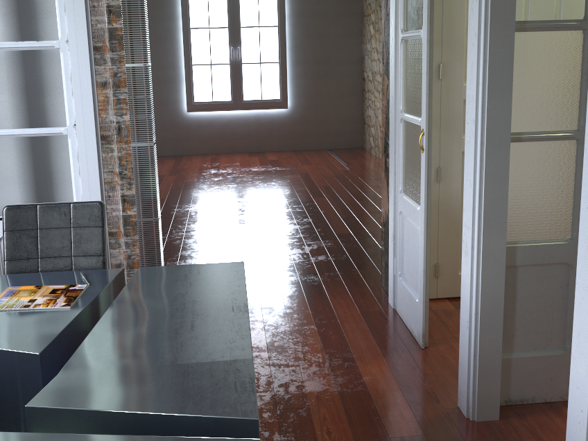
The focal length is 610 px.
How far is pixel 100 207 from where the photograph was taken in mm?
2617

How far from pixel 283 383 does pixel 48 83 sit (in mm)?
2042

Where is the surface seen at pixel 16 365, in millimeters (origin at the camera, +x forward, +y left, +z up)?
(1881, 842, -439)

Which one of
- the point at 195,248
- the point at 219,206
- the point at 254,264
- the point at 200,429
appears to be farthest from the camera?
the point at 219,206

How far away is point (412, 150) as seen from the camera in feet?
10.6

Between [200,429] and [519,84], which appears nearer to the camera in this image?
[200,429]

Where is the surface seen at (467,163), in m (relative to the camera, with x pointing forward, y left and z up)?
(2.43, -0.69, 0.22)

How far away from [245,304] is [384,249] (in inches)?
76.6

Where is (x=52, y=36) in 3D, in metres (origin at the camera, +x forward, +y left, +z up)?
(3.26, 1.32, 1.01)

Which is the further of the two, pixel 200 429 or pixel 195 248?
pixel 195 248

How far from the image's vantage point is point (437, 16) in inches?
134

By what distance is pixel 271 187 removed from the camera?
7153mm

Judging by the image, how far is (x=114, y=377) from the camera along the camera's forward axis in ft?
5.60

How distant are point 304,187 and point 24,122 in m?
4.09

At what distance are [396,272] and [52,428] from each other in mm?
2397

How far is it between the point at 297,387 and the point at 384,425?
47 cm

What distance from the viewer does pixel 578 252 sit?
1708 mm

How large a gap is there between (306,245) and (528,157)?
2.67 meters

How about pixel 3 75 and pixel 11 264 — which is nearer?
pixel 11 264

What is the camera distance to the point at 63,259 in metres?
2.62

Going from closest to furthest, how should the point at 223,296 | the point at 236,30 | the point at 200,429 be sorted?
the point at 200,429 → the point at 223,296 → the point at 236,30

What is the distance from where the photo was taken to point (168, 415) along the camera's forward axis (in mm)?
1537

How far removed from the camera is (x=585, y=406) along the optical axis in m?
1.74
